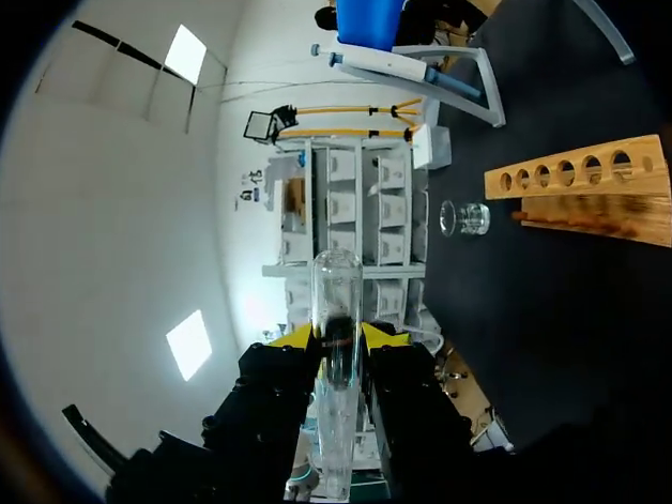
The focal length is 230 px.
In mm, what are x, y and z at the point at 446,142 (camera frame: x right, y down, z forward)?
(276, -269, 466)

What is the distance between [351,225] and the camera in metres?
1.942

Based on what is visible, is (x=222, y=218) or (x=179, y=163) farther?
(x=222, y=218)

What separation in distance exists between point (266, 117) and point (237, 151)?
0.917 m

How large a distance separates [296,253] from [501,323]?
1.771 m

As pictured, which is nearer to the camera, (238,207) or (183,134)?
(183,134)

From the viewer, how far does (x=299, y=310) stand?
83.33 inches

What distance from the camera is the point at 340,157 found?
5.708ft

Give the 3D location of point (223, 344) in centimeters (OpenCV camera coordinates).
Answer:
(-148.4, 122.3, 253.6)

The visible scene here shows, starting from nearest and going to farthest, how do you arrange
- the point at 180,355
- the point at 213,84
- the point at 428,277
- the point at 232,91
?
the point at 428,277 < the point at 180,355 < the point at 213,84 < the point at 232,91

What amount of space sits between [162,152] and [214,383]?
2672mm

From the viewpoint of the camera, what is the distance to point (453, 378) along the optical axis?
1.576 meters

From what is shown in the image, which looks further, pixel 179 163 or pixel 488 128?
pixel 179 163

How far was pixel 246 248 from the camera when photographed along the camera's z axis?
2.505 metres

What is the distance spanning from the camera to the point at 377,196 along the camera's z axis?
2111mm

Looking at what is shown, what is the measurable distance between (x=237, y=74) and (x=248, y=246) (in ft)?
7.516

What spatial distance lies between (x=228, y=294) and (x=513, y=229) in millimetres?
2973

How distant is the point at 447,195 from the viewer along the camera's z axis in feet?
1.723

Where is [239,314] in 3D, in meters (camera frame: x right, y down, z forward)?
(-1.274, 0.825, 2.711)

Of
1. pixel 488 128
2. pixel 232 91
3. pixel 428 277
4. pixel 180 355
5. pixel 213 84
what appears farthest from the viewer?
pixel 232 91

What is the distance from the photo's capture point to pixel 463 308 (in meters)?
0.441

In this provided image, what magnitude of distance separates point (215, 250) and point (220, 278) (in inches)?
14.76

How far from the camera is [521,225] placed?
250 mm
